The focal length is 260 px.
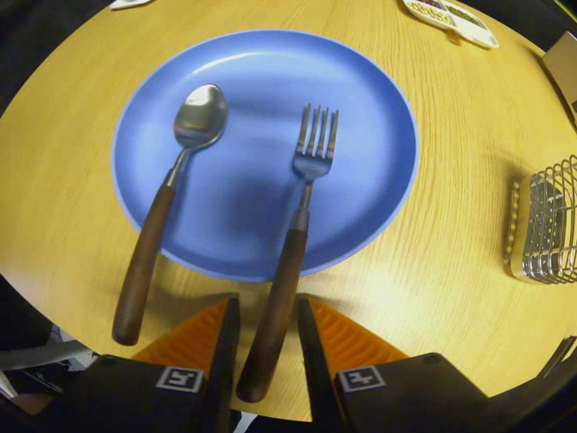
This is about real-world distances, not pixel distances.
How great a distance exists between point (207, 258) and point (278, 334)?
75mm

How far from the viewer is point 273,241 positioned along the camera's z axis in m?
0.169

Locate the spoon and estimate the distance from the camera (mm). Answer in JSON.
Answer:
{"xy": [165, 197], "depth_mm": 146}

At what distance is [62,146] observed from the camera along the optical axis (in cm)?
19.7

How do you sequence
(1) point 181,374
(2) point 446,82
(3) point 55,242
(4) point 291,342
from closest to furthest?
(1) point 181,374 → (4) point 291,342 → (3) point 55,242 → (2) point 446,82

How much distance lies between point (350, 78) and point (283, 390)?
280 millimetres

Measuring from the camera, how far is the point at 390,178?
0.538ft

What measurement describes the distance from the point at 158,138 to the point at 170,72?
70 millimetres

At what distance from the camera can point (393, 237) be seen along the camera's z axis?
0.566 ft

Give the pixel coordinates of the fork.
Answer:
[291, 240]

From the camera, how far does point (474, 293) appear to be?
0.162 meters

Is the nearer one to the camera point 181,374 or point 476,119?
point 181,374

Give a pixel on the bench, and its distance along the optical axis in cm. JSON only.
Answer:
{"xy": [458, 144], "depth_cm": 18.4}

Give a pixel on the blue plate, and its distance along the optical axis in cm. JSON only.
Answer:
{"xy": [363, 97], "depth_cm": 18.4}

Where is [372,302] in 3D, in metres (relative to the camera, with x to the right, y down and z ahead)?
(0.058, 0.068, 0.165)

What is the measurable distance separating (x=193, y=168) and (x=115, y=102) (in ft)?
0.480

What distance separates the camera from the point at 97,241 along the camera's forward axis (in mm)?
177

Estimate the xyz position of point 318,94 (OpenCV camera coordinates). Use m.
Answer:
(0.025, -0.112, 0.188)

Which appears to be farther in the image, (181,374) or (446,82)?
(446,82)

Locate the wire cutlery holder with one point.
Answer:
(566, 224)

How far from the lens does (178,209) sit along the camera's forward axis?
0.172 meters

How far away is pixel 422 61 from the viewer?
0.207m
